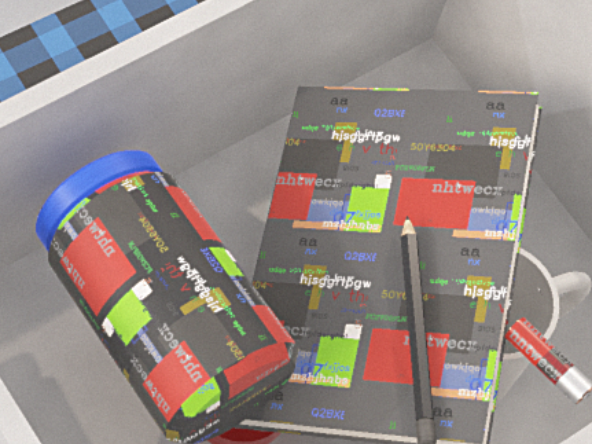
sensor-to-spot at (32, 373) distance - 89 centimetres.
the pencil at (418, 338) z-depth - 80 centimetres.
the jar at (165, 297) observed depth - 76 centimetres.
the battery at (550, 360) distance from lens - 79 centimetres.
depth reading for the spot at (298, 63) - 92 centimetres.
